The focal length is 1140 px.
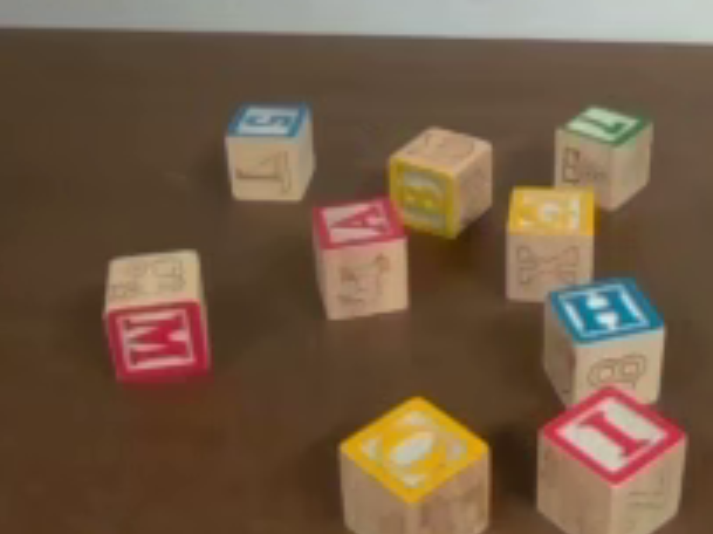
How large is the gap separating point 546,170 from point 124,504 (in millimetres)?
241

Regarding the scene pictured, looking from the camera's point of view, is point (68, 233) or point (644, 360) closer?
point (644, 360)

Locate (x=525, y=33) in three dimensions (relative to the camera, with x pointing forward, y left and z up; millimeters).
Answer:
(625, -95, 131)

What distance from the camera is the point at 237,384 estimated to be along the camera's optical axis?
0.390 meters

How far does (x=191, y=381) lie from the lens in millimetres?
394

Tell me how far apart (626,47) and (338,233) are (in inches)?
10.67

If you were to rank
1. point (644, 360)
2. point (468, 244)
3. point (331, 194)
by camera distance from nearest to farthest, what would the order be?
point (644, 360)
point (468, 244)
point (331, 194)

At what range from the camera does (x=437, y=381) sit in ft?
1.261

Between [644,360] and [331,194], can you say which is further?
[331,194]

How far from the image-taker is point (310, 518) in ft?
1.106

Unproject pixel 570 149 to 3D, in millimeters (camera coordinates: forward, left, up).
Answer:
(466, -89, 49)

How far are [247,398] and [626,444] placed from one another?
133 millimetres

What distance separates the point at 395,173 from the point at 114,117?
176 millimetres

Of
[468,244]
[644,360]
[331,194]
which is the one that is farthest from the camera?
[331,194]

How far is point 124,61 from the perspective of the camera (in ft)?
2.033

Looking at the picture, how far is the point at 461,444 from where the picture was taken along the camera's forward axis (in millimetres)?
316

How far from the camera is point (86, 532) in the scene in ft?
1.117

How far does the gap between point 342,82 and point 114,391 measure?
0.809 ft

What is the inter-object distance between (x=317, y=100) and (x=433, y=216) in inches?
5.47

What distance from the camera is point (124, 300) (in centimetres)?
38.5

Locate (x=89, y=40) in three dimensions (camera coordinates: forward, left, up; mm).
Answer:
(651, 148, 128)

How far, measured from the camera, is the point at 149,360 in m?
0.392
